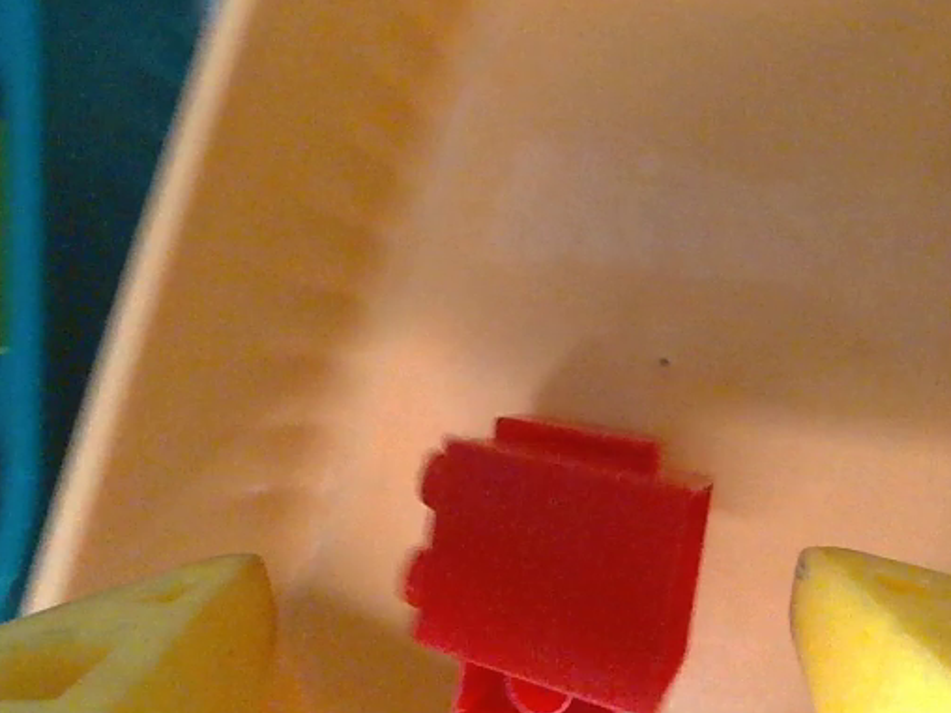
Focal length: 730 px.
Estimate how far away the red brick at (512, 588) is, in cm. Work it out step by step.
Actual span ≈ 4.4 cm
Endpoints: (406, 572), (691, 617)
Apparent span = √((691 − 406)² + (617 − 572)²) = 289 px
Depth = focal length × actual span / apparent span = 730 × 4.4 / 289 = 11.1 cm
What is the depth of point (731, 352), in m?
0.15
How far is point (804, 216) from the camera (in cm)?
15.4
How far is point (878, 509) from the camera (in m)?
0.15
